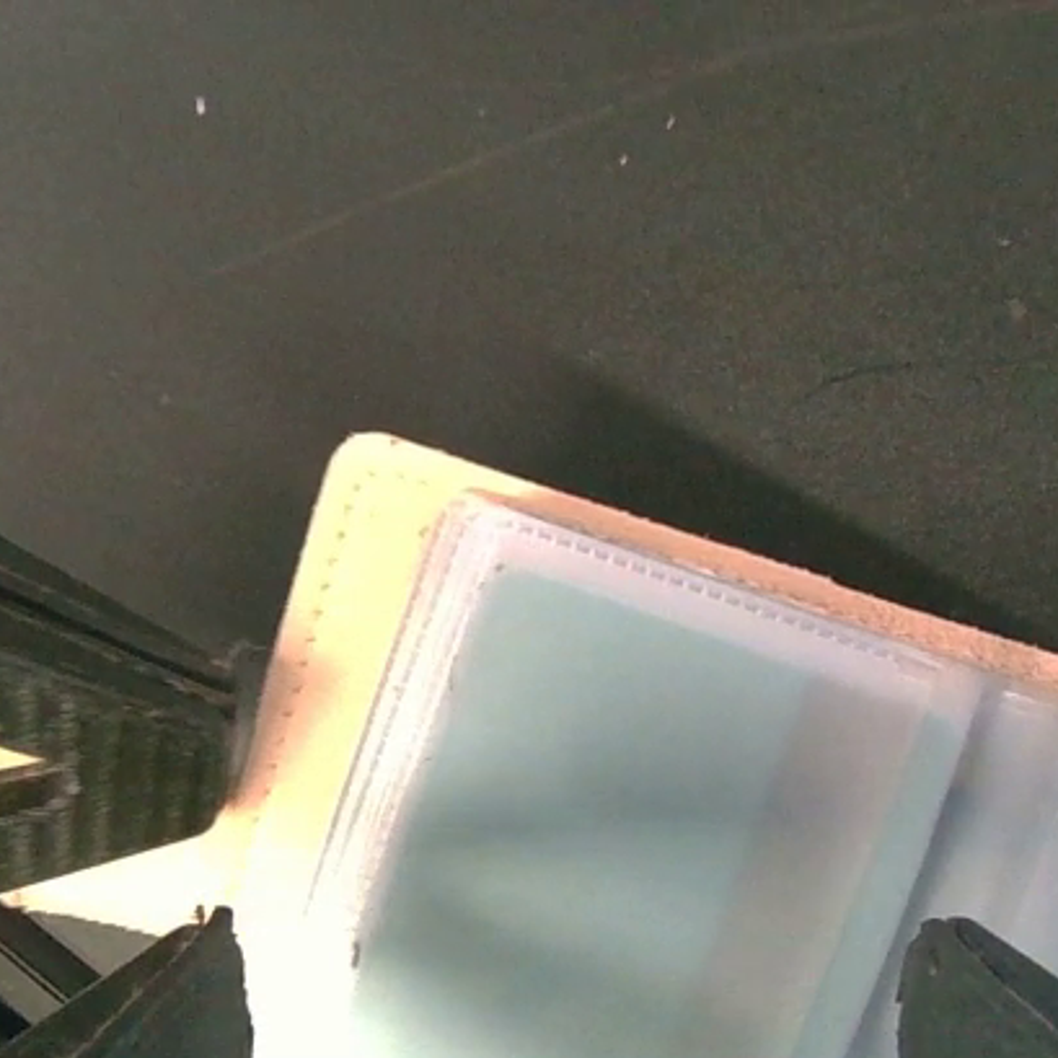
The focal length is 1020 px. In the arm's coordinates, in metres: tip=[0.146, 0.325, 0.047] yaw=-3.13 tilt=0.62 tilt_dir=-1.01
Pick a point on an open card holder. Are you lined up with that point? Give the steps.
Open card holder: at (376, 557)
Going straight down, the gripper lands at: (627, 936)
Gap right in the image ≈ -0.026 m
Gap up in the image ≈ 0.042 m
Image right, in the arm's axes = (cos(yaw), sin(yaw)) = (cos(-3.13), sin(-3.13)) = (-1.000, -0.012)
Image up, in the arm's axes = (-sin(yaw), cos(yaw)) = (0.012, -1.000)
Move = gap right * image right + gap up * image up = -0.026 * (-1.000, -0.012) + 0.042 * (0.012, -1.000) = (0.027, -0.042) m
Goal = tip + move = (0.146, 0.325) + (0.027, -0.042) = (0.173, 0.283) m
Distance to move = sqrt(0.027^2 + (-0.042)^2) = 0.050 m
Lined up (within 0.02 m)? 0.050 >= 0.02, so no
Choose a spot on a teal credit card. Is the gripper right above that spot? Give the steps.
Teal credit card: at (609, 829)
Going straight down, the gripper lands at: (627, 936)
Gap right in the image ≈ -0.002 m
Gap up in the image ≈ 0.012 m
Image right, in the arm's axes = (cos(yaw), sin(yaw)) = (cos(-3.13), sin(-3.13)) = (-1.000, -0.012)
Image up, in the arm's axes = (-sin(yaw), cos(yaw)) = (0.012, -1.000)
Move = gap right * image right + gap up * image up = -0.002 * (-1.000, -0.012) + 0.012 * (0.012, -1.000) = (0.002, -0.012) m
Goal = tip + move = (0.146, 0.325) + (0.002, -0.012) = (0.148, 0.313) m
Distance to move = sqrt(0.002^2 + (-0.012)^2) = 0.012 m
Lined up (within 0.02 m)? 0.012 < 0.02, so yes
